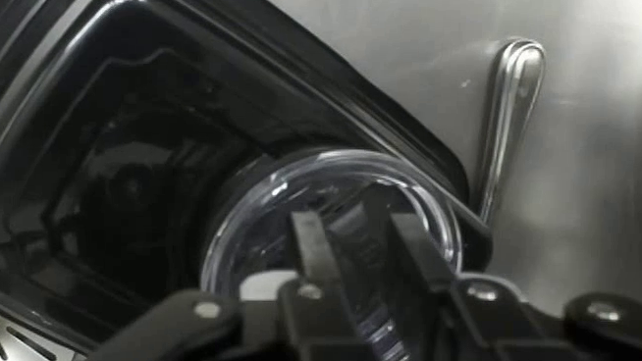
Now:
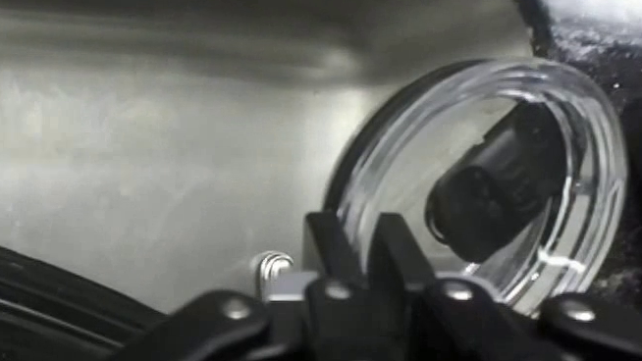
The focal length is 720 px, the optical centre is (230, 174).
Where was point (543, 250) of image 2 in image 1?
out of view
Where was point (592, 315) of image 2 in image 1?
on the gripper
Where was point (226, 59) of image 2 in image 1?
out of view
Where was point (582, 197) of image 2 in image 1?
out of view
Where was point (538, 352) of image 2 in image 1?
on the gripper
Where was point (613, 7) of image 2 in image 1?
out of view
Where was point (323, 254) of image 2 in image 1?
on the gripper
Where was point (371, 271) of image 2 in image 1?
on the gripper
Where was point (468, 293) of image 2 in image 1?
on the gripper
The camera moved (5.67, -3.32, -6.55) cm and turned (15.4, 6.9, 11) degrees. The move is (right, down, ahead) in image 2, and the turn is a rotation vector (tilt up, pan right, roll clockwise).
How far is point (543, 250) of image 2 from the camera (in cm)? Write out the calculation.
Same point in image 1: out of view, so can't triangulate
Estimated depth ≈ 20.1 cm
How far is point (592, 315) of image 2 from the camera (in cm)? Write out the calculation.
Same point in image 1: it moves with the camera, so can't triangulate
Estimated depth ≈ 11.8 cm
